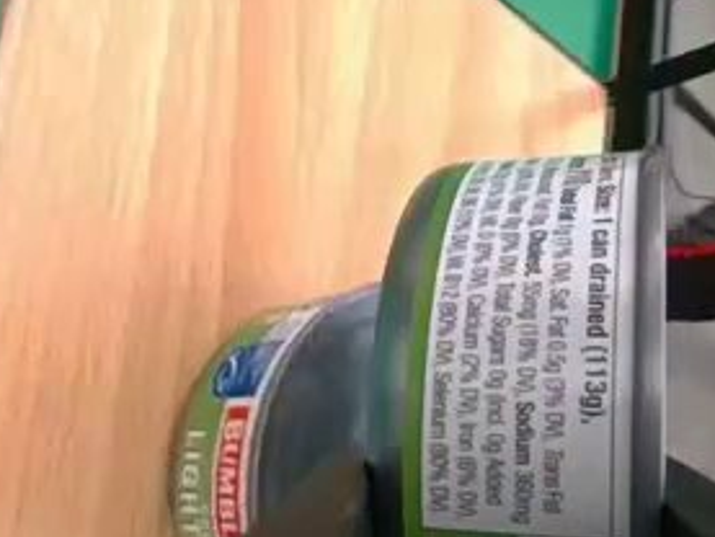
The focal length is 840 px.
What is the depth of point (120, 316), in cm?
17.0
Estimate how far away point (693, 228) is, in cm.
187.1
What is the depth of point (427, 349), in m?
0.099
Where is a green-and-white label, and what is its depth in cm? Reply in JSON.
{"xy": [522, 339], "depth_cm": 9.6}
